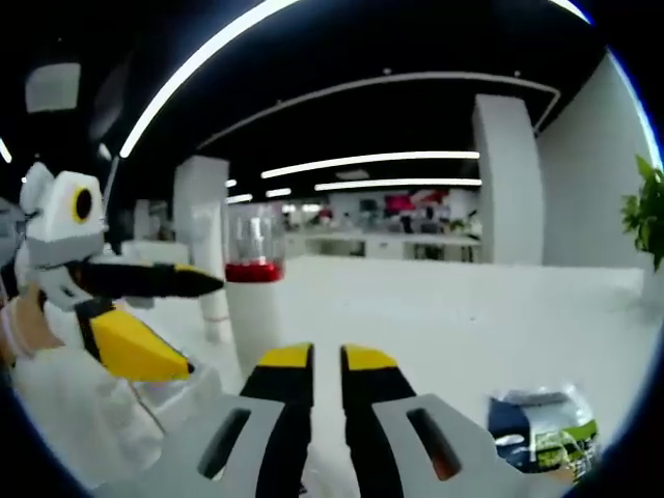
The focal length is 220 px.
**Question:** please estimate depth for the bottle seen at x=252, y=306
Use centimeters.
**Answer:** roughly 14.2 cm

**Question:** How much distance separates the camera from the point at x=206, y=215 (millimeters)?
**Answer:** roughly 245 mm

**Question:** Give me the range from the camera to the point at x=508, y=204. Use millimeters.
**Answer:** roughly 1824 mm

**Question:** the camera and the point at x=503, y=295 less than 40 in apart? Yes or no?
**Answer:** yes

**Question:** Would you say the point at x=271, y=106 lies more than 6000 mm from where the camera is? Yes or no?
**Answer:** no

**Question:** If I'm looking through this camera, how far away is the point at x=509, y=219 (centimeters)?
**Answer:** roughly 183.6 cm

